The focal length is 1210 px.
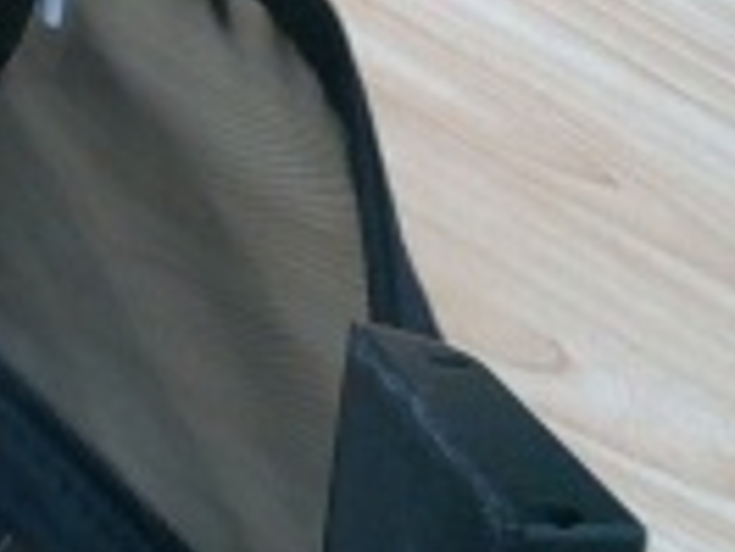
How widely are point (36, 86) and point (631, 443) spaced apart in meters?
0.155

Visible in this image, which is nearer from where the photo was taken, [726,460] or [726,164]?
[726,460]

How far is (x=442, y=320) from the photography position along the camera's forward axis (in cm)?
27.6

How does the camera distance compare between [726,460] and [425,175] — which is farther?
[425,175]

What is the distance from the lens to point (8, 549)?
134mm

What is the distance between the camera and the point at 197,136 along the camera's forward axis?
0.962ft

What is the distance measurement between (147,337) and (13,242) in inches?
1.43

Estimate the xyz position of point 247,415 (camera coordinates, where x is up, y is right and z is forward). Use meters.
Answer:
(-0.027, -0.024, 0.240)

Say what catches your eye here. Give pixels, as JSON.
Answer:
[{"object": "black mesh pencil pouch", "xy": [119, 181]}]

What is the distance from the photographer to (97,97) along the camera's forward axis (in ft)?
0.954

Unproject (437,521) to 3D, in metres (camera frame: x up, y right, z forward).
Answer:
(-0.017, 0.005, 0.088)

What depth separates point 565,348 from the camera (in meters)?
0.281

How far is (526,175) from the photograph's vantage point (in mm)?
318

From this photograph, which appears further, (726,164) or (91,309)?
(726,164)

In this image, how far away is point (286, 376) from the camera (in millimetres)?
250

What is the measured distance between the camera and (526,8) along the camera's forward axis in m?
0.370

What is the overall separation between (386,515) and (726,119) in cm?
28.2

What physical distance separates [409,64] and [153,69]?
2.77 inches
